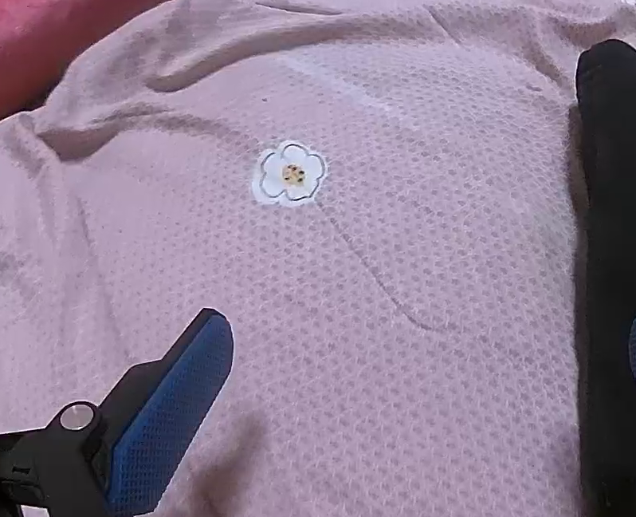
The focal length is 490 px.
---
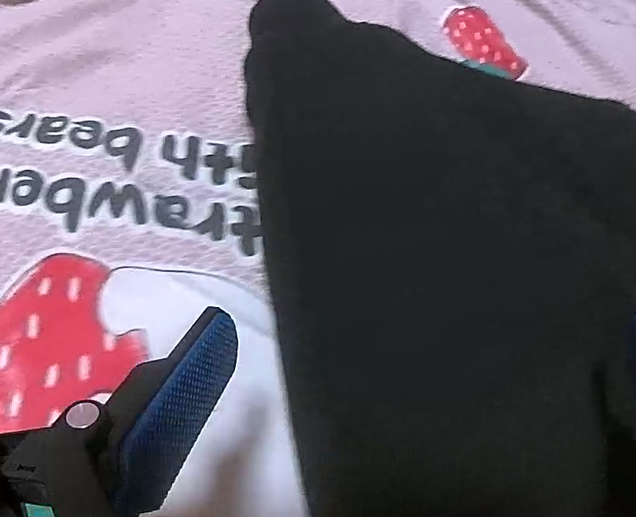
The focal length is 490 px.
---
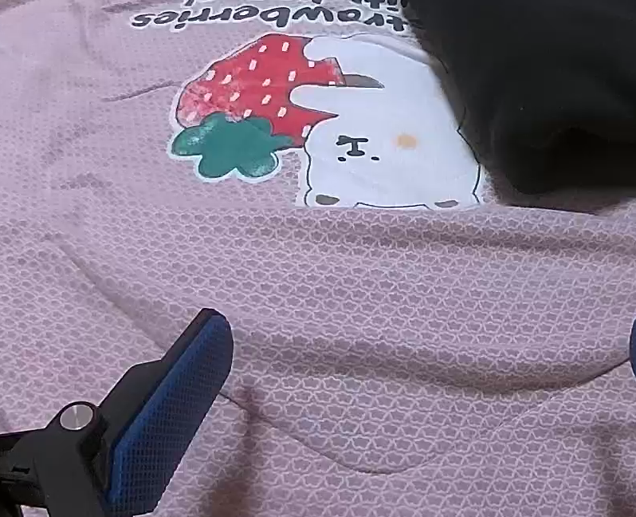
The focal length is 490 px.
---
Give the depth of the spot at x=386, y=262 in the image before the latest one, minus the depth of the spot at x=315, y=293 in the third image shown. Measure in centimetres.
-2.7
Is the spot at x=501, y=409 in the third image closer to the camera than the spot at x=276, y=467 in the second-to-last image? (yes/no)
Yes
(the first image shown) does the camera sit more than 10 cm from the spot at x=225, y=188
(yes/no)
Yes
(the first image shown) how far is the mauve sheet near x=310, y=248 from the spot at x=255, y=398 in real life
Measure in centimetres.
6.4
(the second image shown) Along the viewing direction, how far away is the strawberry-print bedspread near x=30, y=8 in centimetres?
21.1
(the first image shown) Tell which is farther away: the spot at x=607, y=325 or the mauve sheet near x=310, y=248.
mauve sheet near x=310, y=248
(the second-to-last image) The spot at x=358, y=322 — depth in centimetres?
12.8
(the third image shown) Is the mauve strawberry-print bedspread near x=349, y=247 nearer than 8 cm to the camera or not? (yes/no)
No
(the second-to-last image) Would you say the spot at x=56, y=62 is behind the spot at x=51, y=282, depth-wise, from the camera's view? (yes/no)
Yes
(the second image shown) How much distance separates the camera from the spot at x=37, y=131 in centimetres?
19.5
